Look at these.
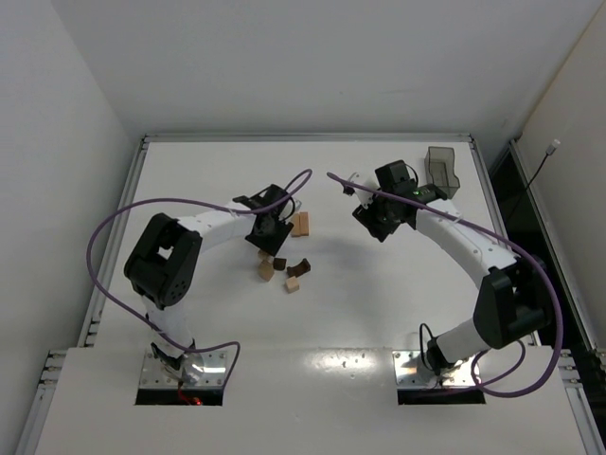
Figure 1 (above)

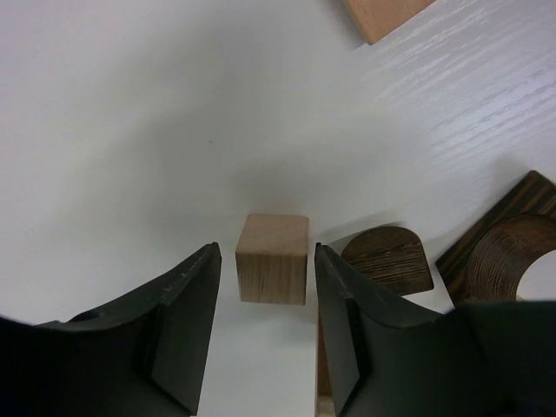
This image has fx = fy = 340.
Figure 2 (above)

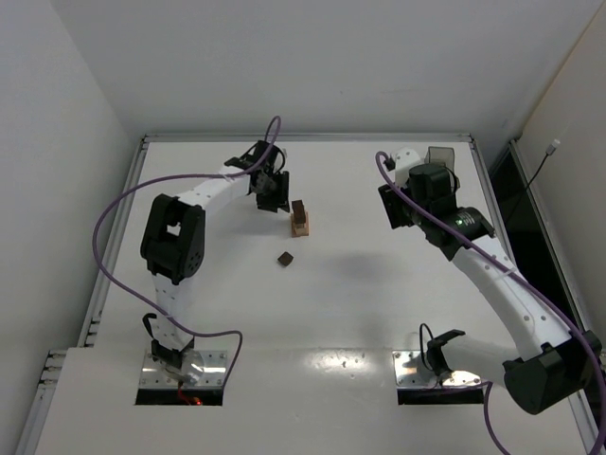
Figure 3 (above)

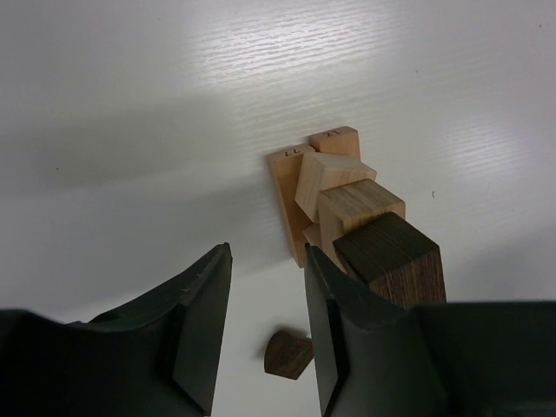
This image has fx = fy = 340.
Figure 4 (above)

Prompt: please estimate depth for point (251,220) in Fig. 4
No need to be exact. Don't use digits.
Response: two hundred eight millimetres

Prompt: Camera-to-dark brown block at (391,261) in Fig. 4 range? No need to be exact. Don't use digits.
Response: one hundred twenty millimetres

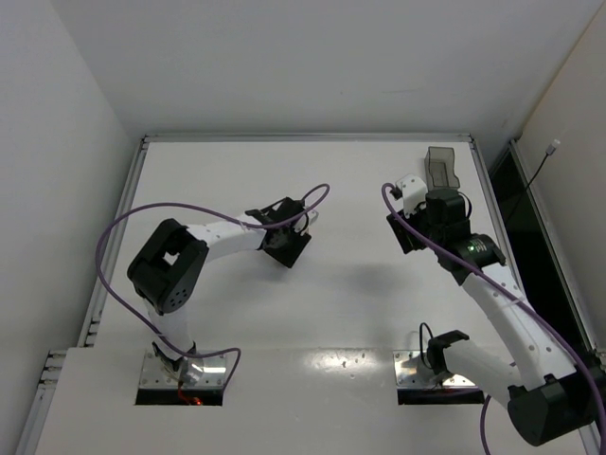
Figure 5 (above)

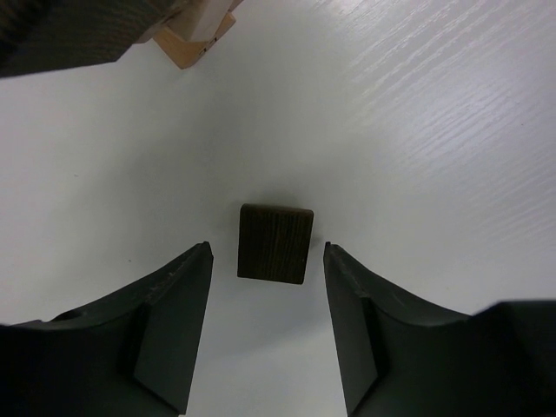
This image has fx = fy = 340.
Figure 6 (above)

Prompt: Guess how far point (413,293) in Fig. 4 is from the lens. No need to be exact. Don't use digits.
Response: one hundred twenty-three millimetres

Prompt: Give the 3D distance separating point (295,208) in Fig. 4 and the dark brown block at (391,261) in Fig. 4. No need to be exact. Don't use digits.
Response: eighty-six millimetres

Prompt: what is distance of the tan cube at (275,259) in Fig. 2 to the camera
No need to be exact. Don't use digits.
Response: one hundred thirty-seven millimetres

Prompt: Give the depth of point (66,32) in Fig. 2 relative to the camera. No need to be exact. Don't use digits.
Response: one hundred twenty-nine millimetres

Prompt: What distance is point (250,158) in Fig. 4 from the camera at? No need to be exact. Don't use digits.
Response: one hundred ninety-two millimetres

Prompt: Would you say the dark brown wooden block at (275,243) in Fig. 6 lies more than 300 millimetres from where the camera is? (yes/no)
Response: no

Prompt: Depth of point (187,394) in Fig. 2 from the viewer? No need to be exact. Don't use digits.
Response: ninety-eight millimetres

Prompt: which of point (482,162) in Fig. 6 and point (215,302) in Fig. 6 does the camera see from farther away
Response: point (215,302) in Fig. 6

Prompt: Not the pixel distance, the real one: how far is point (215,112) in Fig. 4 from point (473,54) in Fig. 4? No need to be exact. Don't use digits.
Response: one hundred sixty-one millimetres

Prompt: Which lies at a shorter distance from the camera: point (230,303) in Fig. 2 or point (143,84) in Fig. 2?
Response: point (143,84) in Fig. 2

